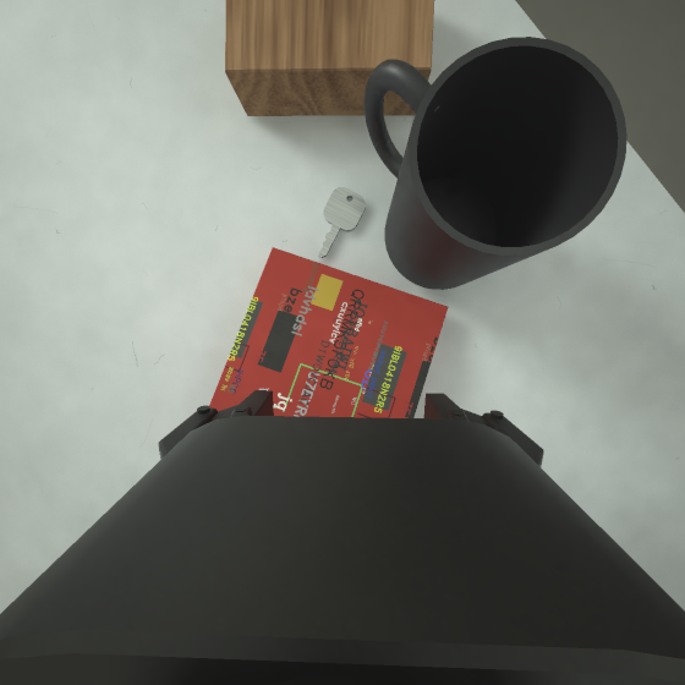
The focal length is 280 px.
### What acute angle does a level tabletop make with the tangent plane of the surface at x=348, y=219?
0 deg

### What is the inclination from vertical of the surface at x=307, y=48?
90 deg

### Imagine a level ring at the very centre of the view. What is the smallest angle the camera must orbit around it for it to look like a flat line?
86 deg

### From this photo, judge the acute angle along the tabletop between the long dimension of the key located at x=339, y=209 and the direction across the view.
62 deg

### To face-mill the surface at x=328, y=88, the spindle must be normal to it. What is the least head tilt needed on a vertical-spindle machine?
90 deg

